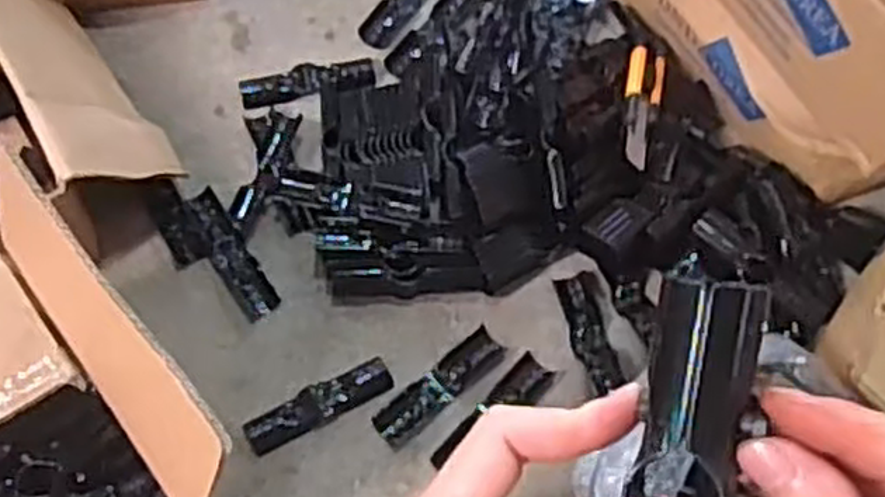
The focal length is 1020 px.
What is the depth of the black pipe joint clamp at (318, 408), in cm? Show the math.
Opposite edges: (245, 442), (389, 370)
True span ≈ 13.6 cm
Span in pixels = √((389 − 245)² + (442 − 370)²) = 161 px
Depth = focal length × true span / span in pixels = 1020 × 13.6 / 161 = 86.2 cm
